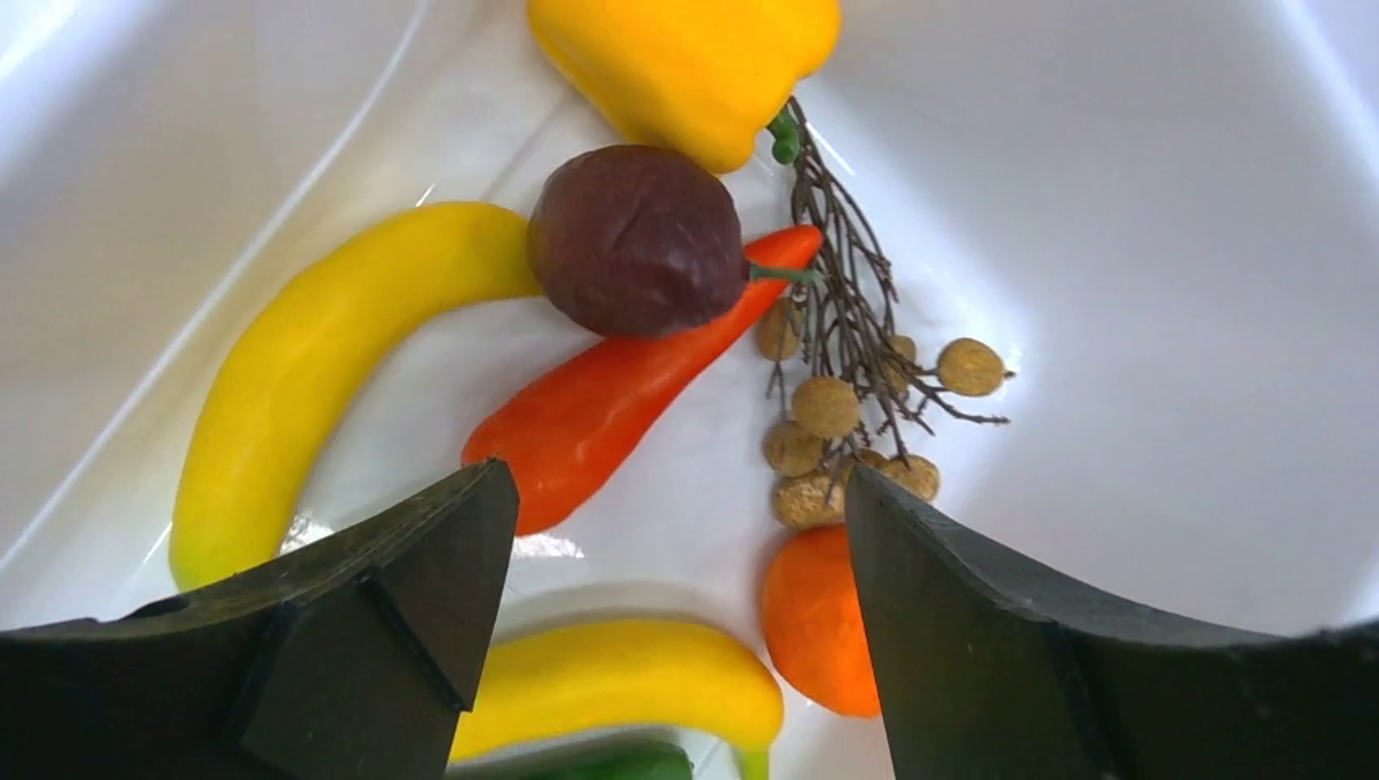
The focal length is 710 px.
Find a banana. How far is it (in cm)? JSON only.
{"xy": [438, 259], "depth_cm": 20.1}
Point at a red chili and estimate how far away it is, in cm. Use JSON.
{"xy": [571, 423], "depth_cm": 22.0}
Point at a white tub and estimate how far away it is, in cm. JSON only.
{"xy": [1108, 155], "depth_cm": 22.3}
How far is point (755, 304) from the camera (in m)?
0.231
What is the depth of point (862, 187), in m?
0.269
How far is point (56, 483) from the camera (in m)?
0.200
